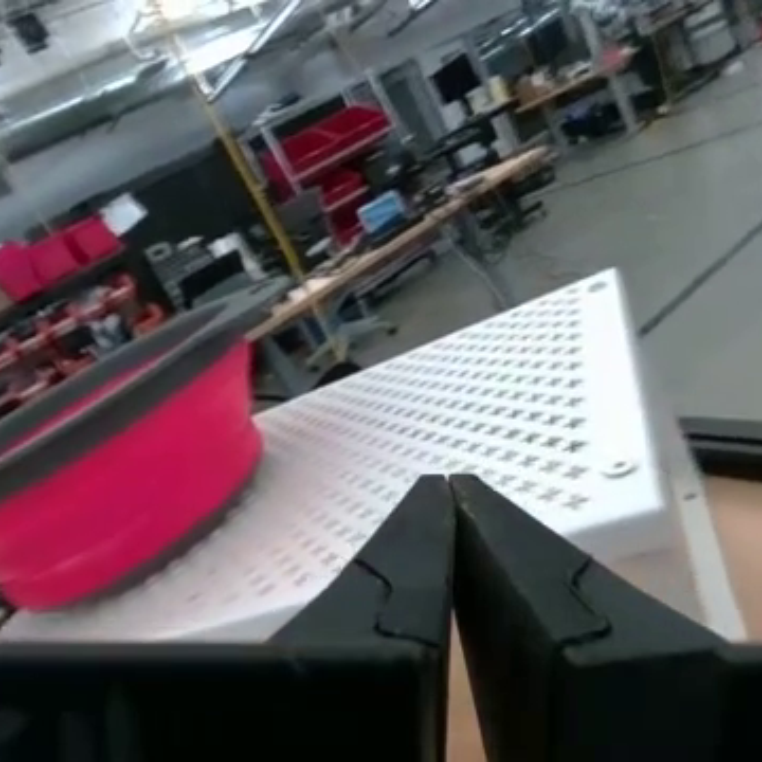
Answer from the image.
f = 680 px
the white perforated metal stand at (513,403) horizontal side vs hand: right
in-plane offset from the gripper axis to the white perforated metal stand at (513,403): 0.044 metres right and 0.049 metres down
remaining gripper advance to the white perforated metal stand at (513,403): 0.161 metres
